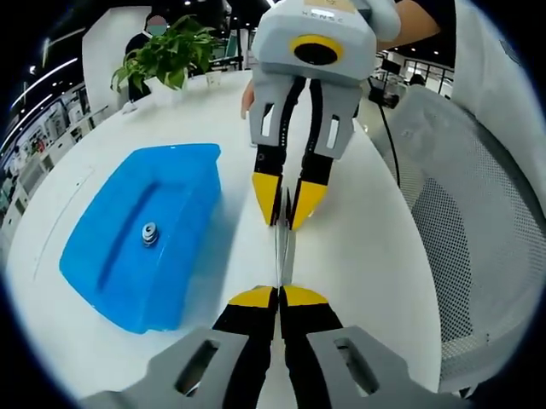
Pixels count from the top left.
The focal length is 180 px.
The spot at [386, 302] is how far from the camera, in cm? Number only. 11.1
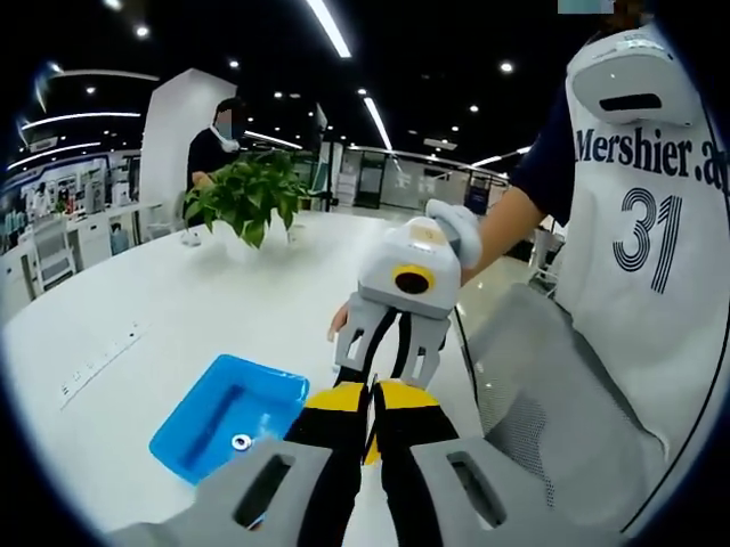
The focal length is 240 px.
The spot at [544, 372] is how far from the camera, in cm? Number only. 25.4
